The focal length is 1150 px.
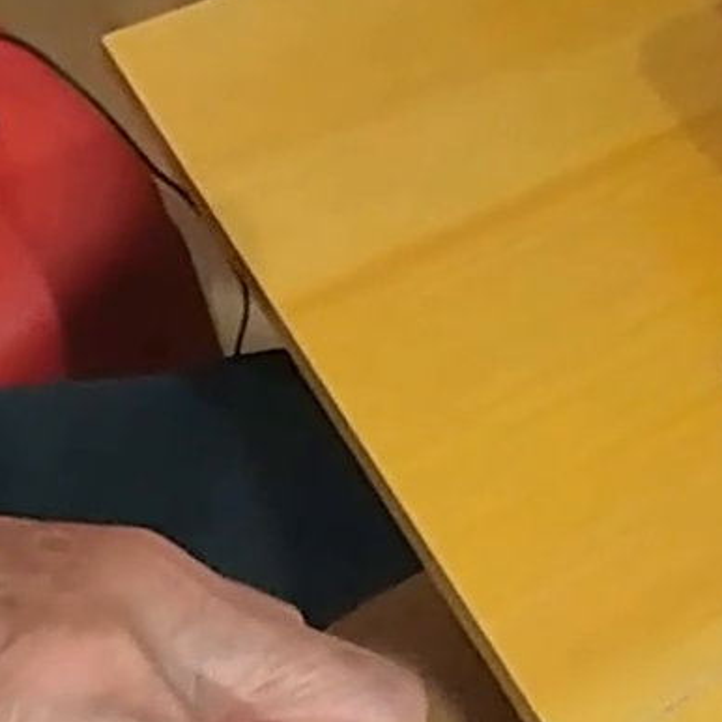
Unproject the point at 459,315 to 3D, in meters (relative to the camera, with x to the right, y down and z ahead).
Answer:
(0.033, -0.015, 0.383)

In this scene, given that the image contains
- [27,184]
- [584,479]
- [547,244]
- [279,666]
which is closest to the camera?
[279,666]

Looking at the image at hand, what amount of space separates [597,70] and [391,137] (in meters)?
0.087

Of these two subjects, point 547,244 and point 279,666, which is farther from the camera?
point 547,244

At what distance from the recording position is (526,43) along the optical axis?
448 mm

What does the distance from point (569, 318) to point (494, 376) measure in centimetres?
3.5

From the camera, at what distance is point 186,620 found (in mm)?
181

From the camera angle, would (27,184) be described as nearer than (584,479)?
No

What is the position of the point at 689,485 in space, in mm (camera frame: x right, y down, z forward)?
(103, 39, 359)

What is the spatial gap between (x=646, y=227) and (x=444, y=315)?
0.083 meters

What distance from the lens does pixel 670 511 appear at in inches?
13.89

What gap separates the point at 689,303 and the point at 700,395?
3.5 cm

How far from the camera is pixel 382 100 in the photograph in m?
0.426

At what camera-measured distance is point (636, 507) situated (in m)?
0.353

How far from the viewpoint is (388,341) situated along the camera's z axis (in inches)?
14.79

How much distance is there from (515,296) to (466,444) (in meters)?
0.059

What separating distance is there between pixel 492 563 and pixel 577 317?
0.093m

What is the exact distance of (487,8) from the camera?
45.4cm

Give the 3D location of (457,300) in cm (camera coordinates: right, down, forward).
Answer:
(3.2, -2.0, 38.6)

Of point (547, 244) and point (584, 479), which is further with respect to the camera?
point (547, 244)

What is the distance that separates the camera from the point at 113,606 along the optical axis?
0.571 ft

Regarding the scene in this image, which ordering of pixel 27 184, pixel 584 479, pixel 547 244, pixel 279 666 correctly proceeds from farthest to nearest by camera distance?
pixel 27 184
pixel 547 244
pixel 584 479
pixel 279 666

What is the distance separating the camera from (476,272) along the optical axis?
392mm
